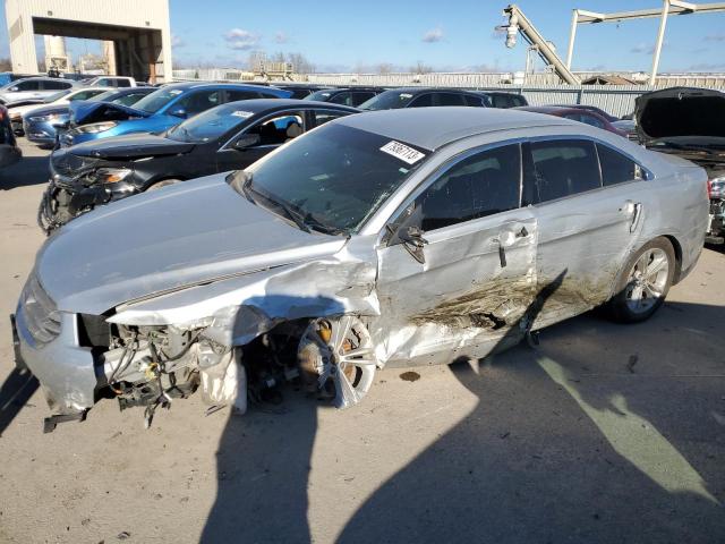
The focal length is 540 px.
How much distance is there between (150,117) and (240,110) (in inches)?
112

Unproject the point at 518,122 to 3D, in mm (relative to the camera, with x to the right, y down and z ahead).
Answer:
(1055, -1009, 3658)

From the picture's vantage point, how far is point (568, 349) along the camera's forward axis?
393 centimetres

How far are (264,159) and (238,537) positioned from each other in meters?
2.73

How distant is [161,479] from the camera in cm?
258

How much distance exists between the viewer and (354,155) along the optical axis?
3.55m

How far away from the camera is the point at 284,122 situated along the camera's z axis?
651 centimetres

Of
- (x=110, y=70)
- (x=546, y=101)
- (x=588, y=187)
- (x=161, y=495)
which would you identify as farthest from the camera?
(x=110, y=70)

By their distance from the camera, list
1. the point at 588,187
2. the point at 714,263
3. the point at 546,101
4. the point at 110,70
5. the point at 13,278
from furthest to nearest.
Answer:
the point at 110,70
the point at 546,101
the point at 714,263
the point at 13,278
the point at 588,187

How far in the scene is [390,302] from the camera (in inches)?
117

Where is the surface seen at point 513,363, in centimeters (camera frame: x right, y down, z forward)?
(104, 63, 371)

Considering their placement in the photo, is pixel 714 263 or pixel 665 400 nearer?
pixel 665 400

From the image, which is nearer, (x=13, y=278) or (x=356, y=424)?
(x=356, y=424)

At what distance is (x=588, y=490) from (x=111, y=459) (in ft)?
7.66

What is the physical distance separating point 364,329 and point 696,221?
319cm

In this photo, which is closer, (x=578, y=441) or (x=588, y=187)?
(x=578, y=441)

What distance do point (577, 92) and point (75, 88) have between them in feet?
60.9

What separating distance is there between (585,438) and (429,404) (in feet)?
2.85

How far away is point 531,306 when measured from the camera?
3574mm

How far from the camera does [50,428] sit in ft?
8.80

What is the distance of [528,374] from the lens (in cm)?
358

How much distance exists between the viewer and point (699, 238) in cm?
458

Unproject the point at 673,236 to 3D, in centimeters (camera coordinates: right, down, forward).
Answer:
(246, -28, 428)
